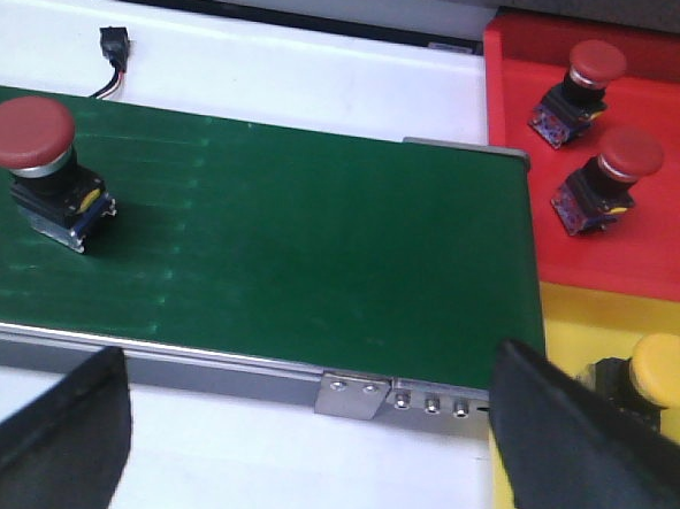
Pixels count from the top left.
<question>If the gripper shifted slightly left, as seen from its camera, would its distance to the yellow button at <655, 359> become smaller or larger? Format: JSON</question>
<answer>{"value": "larger"}</answer>
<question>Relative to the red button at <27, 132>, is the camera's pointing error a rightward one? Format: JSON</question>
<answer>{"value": "yes"}</answer>
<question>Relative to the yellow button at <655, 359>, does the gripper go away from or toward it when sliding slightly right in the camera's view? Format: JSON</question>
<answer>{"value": "toward"}</answer>
